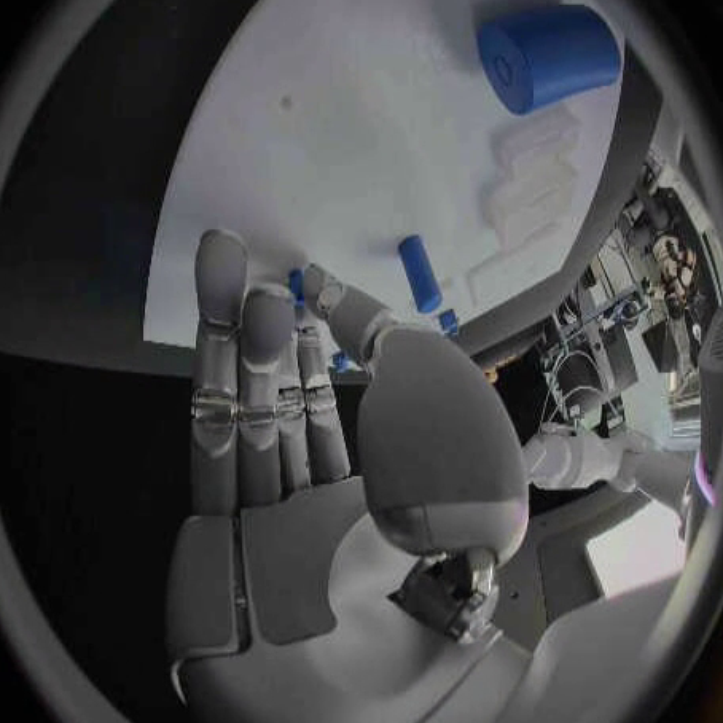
depth from camera for the spot at pixel (355, 139)
Roughly is fine. Reply in plain English.
The estimated depth of the spot at pixel (355, 139) from the camera is 7 centimeters.
The spot at pixel (344, 223) closer than 8.2 centimeters to the lens? Reply YES or NO.
NO
Depth to the spot at pixel (285, 160), please. Roughly is fine. Reply in plain English.
The spot at pixel (285, 160) lies at roughly 7 centimeters from the camera.
Depth reading at the spot at pixel (174, 324)? Roughly is fine. Reply in plain English.
In camera coordinates, the spot at pixel (174, 324) has a depth of 12 centimeters.
